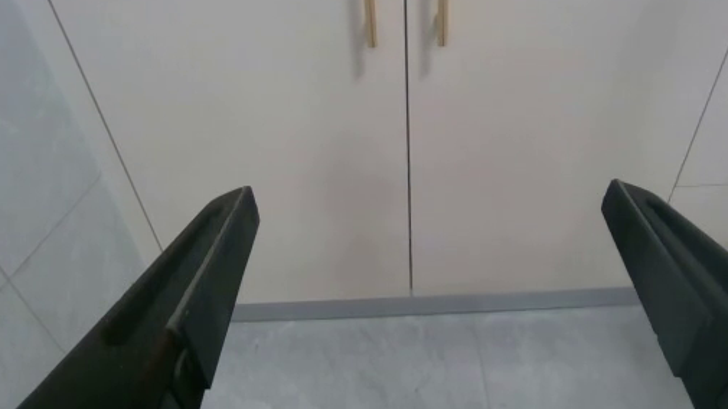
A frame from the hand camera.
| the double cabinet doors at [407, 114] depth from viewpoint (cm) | 62.9 |
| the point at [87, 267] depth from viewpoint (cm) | 65.8 |
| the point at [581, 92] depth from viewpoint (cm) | 59.9 |
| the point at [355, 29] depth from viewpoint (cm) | 56.3 |
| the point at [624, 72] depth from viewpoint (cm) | 57.9 |
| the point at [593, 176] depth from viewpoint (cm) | 67.6 |
